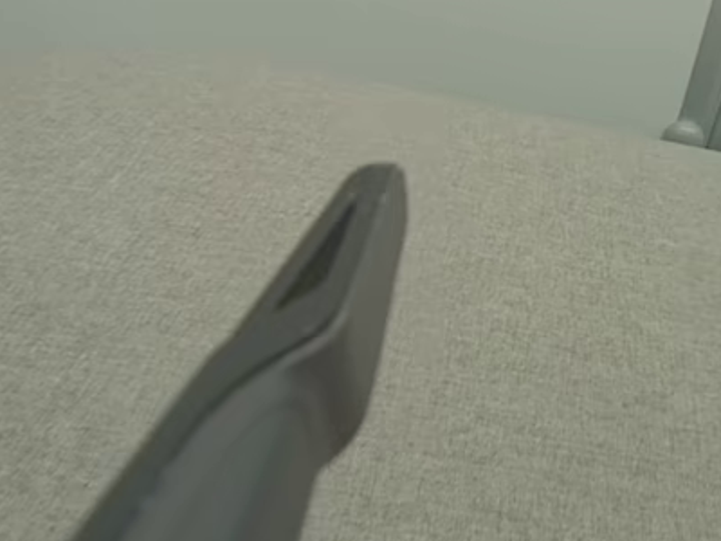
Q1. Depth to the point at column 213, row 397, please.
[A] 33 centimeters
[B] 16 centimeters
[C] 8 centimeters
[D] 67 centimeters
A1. [C]

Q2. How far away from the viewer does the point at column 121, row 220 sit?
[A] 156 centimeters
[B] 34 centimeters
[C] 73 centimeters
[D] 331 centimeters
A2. [B]

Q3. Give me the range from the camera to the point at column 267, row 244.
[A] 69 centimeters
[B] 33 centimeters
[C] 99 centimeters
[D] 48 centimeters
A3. [B]

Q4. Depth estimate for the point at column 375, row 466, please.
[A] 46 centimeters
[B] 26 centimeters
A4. [B]

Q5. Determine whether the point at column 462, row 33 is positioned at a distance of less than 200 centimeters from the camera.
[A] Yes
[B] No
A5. [A]

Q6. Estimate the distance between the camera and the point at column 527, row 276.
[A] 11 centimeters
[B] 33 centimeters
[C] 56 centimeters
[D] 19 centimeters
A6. [B]

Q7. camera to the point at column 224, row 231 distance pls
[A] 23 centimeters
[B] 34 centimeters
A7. [B]

